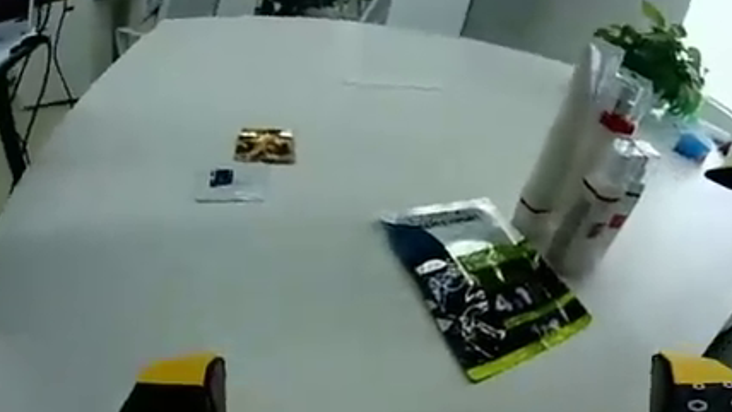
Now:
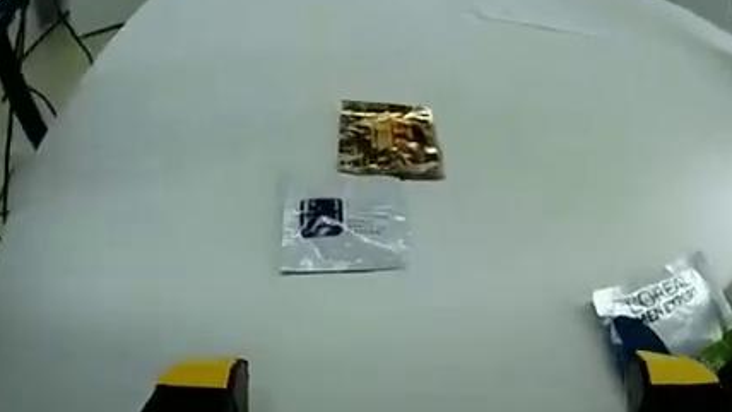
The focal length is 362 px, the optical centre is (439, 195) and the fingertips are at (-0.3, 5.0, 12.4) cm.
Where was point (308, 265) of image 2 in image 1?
[210, 198]
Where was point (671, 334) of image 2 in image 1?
[446, 235]
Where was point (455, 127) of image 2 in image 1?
[311, 143]
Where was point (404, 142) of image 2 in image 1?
[274, 147]
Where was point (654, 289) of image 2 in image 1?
[436, 214]
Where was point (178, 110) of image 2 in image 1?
[138, 132]
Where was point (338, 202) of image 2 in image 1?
[231, 172]
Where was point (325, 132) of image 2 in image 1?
[229, 143]
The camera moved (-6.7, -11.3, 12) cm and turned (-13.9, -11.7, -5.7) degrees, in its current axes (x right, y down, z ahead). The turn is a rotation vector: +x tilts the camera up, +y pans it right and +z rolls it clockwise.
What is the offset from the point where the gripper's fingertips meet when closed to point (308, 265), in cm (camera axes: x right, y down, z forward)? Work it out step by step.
Same point in image 1: (210, 198)
Lens distortion: significant, but it mostly cancels in the depth
With the camera's turn undone = (210, 198) rotated by (13.9, 11.7, 5.7) degrees = (302, 95)
Parallax in y = 95 - 265 = -170 px
Pixels from centre = 95 - 195 = -100 px
Depth = (focal length * move down - pixels from centre * move ahead) / parallax = (362 * (-11.3) - (-100) * 12) / (-170) = (-4090.6 - (-1200)) / (-170) = -2890.6 / (-170) = 17.0 cm
Right of the camera ~ -6.5 cm
Down from the camera ~ 3.5 cm
Offset = (right, down, depth) - fingertips = (-6.5, 3.5, 17.0) - (-0.3, 5.0, 12.4) = (-6.2, -1.5, 4.6) cm
Between the fingers? no
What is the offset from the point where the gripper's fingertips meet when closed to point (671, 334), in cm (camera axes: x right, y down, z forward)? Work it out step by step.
Same point in image 1: (446, 235)
Lens distortion: too large to triangulate
Depth ~ 16.6 cm
Right of the camera ~ 13.4 cm
Down from the camera ~ 8.0 cm
Offset = (right, down, depth) - fingertips = (13.4, 8.0, 16.6) - (-0.3, 5.0, 12.4) = (13.7, 3.0, 4.2) cm
Between the fingers? no
